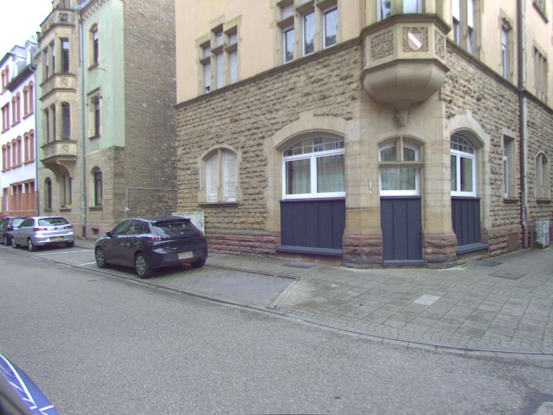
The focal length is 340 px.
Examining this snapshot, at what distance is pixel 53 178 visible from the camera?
22.4 metres

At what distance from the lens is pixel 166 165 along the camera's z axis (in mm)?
19165

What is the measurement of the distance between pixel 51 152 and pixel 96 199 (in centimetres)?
426

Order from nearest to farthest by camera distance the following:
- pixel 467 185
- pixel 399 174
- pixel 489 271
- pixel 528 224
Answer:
pixel 489 271
pixel 399 174
pixel 467 185
pixel 528 224

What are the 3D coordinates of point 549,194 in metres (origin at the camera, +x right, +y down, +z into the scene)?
(11.30, -0.54, 13.80)

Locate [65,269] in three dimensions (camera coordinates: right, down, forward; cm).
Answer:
(-627, 180, 1060)

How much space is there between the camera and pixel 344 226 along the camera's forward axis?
338 inches

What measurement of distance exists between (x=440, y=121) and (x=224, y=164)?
6784 mm

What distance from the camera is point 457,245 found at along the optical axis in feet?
26.8

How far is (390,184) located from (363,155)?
1.20 metres

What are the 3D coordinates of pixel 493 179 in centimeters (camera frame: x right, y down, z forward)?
(643, -81, 994)

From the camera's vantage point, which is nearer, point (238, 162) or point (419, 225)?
point (419, 225)

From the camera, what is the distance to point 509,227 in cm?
1059

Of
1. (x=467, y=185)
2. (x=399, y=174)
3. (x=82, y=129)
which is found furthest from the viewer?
(x=82, y=129)

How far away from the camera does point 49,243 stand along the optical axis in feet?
49.4

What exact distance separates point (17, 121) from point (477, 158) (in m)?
33.5

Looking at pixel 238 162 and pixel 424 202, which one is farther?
pixel 238 162

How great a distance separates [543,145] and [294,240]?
11018 mm

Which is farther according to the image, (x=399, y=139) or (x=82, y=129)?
(x=82, y=129)

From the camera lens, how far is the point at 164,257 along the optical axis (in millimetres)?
8261

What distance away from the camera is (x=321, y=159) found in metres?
9.66

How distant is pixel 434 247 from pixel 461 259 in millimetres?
1046

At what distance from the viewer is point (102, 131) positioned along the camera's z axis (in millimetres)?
17939
